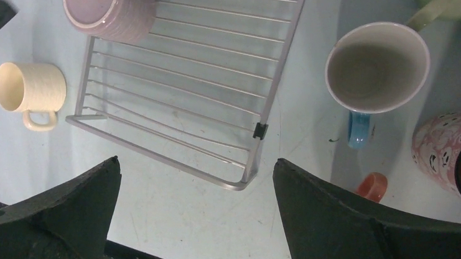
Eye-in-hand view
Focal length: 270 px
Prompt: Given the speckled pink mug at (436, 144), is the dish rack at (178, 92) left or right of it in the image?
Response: Left.

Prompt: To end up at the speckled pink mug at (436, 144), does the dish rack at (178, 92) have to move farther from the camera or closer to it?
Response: Closer.

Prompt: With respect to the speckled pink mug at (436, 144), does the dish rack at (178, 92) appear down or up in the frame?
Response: Up.

